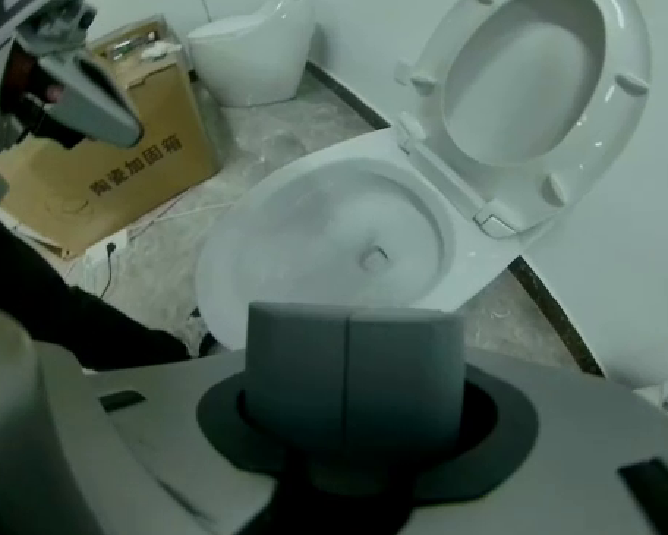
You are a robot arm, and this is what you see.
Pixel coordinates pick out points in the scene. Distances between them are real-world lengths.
The straight-line distance between pixel <381, 71> and pixel <277, 229> is 90.8 cm.
Of the pair pixel <522, 164> and pixel <516, 242>, the one farther out is pixel <516, 242>.
From the lens, pixel <495, 289> is about 69.5 cm away.
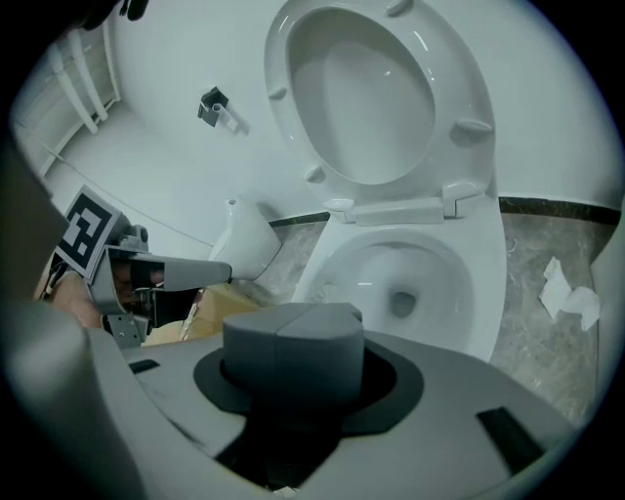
The straight-line distance between pixel <411, 293> and pixel <198, 249> is 187.7 cm.
Of the pair pixel <395, 208> and pixel <191, 186>, the one farther out is pixel <191, 186>.
From the lens, pixel <298, 213> is about 121.8 cm away.
